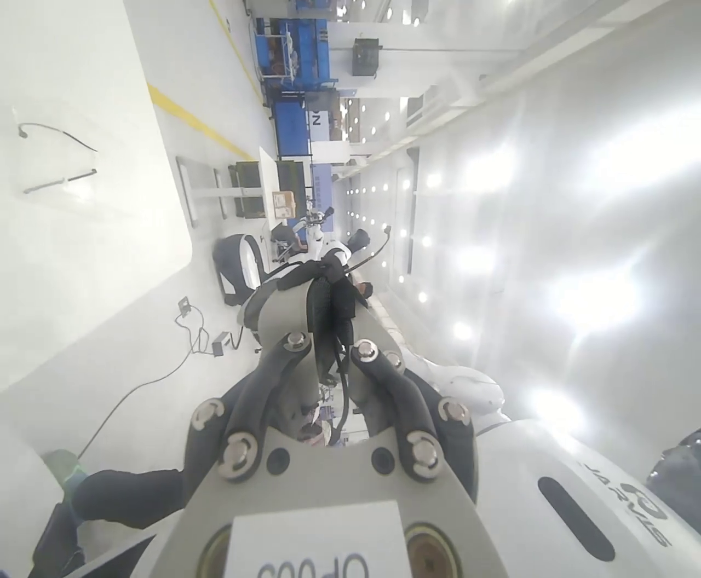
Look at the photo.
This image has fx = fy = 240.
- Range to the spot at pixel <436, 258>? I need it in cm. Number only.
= 509.0
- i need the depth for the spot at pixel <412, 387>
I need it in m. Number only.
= 0.078
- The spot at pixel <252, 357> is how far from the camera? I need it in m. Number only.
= 3.183
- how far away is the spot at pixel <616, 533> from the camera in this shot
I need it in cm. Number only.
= 24.0
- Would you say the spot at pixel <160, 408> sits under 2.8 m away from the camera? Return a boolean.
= True
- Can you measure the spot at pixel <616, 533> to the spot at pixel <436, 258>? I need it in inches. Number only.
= 206.4
